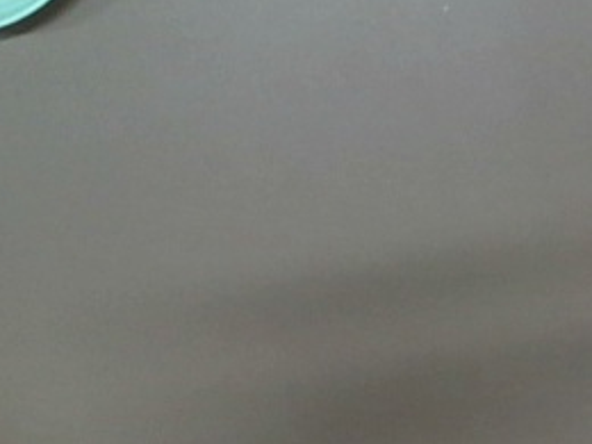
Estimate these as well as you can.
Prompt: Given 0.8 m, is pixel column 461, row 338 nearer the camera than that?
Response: Yes.

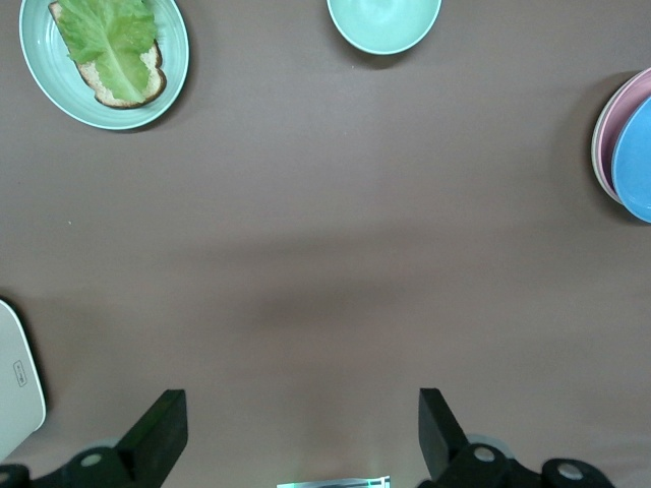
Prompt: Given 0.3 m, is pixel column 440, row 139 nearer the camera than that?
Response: No.

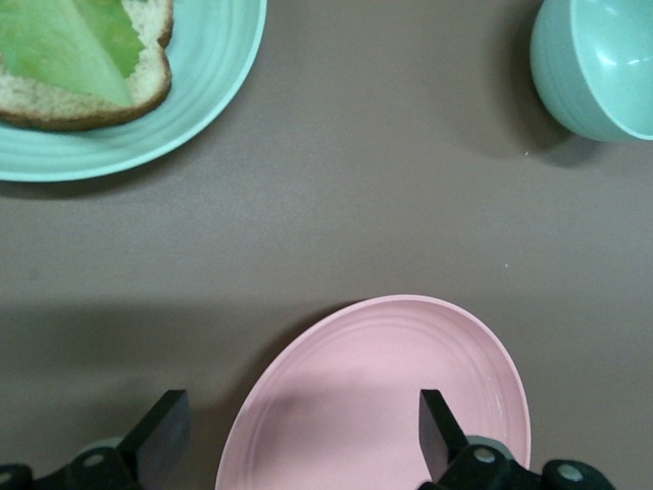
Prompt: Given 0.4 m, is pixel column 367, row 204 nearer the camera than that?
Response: Yes.

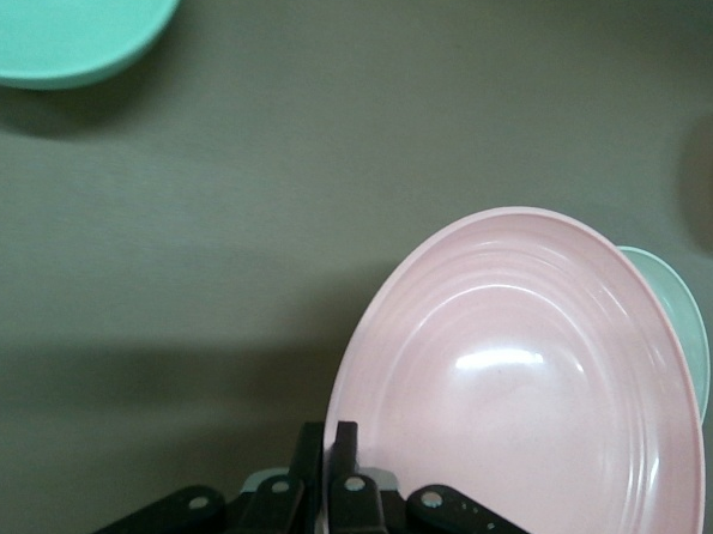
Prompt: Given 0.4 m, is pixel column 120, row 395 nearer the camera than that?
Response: Yes.

